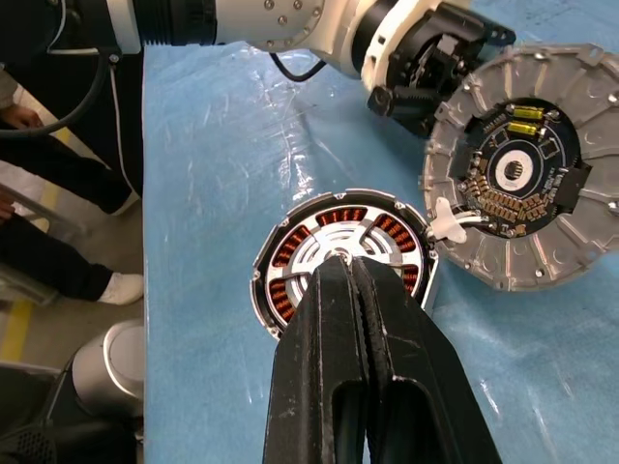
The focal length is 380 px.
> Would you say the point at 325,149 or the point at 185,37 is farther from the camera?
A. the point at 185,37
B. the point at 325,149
B
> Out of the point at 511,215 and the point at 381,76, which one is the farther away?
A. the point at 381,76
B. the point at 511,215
A
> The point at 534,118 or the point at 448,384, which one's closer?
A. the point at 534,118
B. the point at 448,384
B
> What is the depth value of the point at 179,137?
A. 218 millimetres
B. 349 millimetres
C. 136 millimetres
B
